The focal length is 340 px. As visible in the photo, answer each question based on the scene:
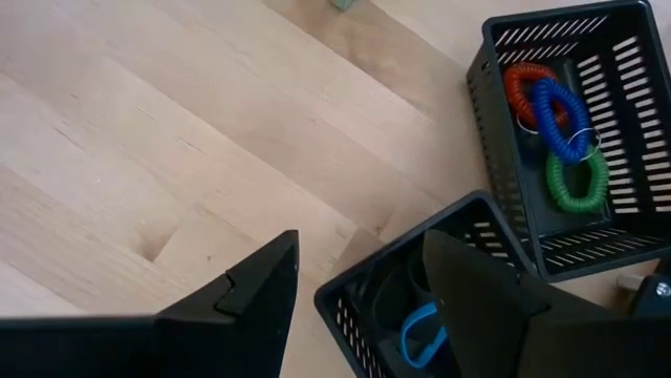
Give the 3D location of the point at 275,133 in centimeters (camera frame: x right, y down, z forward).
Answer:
(-4.0, -3.7, 23.3)

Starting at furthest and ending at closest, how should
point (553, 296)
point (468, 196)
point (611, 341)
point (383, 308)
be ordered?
point (383, 308) → point (468, 196) → point (553, 296) → point (611, 341)

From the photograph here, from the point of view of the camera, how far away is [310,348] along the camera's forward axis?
22.3 cm

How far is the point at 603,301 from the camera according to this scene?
0.247 metres

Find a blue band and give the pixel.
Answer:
[426,336]

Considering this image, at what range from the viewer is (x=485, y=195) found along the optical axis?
0.615 feet

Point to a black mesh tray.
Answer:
[361, 305]

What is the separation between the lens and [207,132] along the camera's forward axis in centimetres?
22.9

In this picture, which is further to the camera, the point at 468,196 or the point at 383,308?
the point at 383,308

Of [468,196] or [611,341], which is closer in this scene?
[611,341]

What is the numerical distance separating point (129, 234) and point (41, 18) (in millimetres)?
155

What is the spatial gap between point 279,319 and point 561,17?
240 millimetres

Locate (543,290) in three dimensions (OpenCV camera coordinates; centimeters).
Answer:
(4.1, 2.0, 6.7)

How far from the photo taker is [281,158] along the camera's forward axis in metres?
0.232

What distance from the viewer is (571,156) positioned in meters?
0.230

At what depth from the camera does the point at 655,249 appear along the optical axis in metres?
0.197

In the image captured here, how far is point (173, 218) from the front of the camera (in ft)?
0.726

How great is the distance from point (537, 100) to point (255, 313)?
0.242m

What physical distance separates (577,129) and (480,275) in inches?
8.63
